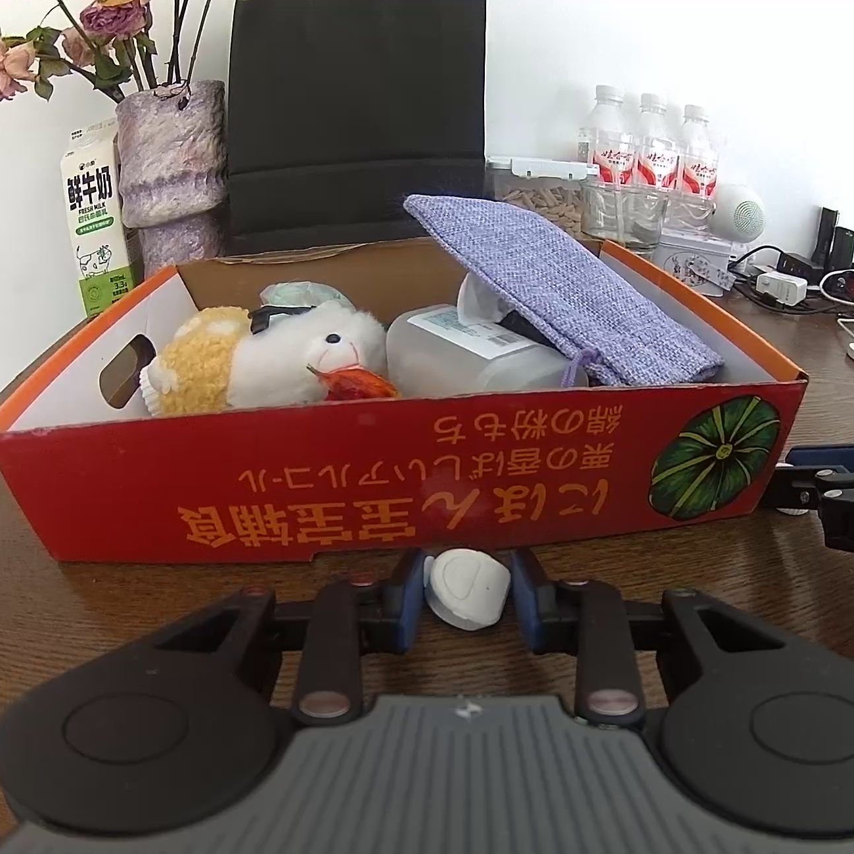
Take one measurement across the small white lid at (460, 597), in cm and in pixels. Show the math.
Physical size: about 2.5 cm
Edge pixels: (453, 625), (473, 550)
Apparent size = sqrt((473 - 453)^2 + (625 - 550)^2) = 78 px
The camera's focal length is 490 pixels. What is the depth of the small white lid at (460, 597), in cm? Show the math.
Depth = focal length * physical size / apparent size = 490 * 2.5 / 78 = 15.7 cm
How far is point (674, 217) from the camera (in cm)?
53.0
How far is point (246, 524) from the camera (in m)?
0.156
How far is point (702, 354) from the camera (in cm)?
19.0
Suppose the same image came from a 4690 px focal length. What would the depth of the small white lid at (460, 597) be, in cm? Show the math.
Depth = focal length * physical size / apparent size = 4690 * 2.5 / 78 = 150.3 cm
